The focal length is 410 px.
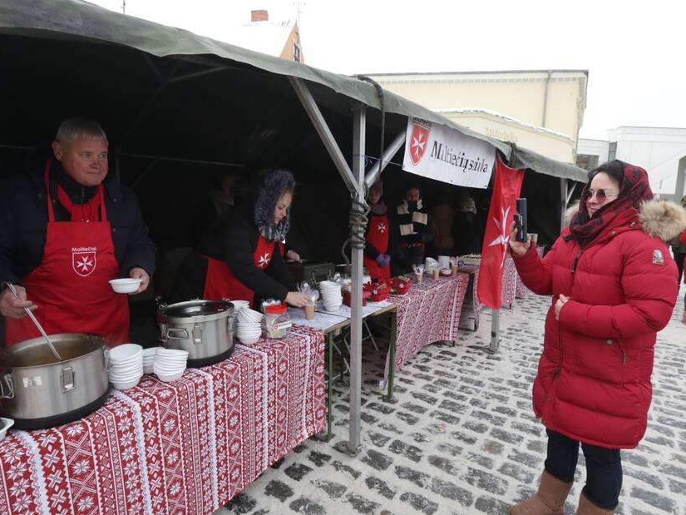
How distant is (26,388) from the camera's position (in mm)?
1472

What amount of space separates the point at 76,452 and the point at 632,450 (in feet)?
12.9

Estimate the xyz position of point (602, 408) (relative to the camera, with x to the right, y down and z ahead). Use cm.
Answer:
(127, 75, 200)

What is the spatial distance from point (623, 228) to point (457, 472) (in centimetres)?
203

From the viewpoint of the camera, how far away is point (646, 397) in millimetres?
2000

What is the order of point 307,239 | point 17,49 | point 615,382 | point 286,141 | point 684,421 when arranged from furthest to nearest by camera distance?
point 307,239 > point 286,141 > point 684,421 > point 17,49 > point 615,382

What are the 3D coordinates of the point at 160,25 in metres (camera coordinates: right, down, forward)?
(-0.72, -0.91, 1.61)

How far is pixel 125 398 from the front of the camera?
1802 mm

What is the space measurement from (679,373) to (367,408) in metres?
3.96

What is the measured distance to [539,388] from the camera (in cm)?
232

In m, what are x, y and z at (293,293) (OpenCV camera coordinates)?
(-0.38, 0.27, 3.08)

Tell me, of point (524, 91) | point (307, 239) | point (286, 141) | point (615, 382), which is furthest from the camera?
point (524, 91)

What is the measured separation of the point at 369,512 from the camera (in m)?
2.53

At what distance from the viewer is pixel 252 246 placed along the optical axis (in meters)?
3.03

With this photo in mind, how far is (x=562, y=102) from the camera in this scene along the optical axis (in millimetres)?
19011

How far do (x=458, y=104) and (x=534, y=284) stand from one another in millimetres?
20097

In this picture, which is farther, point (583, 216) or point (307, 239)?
point (307, 239)

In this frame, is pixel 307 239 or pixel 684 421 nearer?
pixel 684 421

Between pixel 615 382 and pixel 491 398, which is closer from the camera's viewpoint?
pixel 615 382

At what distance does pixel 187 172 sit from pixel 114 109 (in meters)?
1.73

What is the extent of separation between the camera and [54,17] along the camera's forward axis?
1.33 m

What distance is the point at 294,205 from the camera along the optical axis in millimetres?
6891

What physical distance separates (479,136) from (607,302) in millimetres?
2568
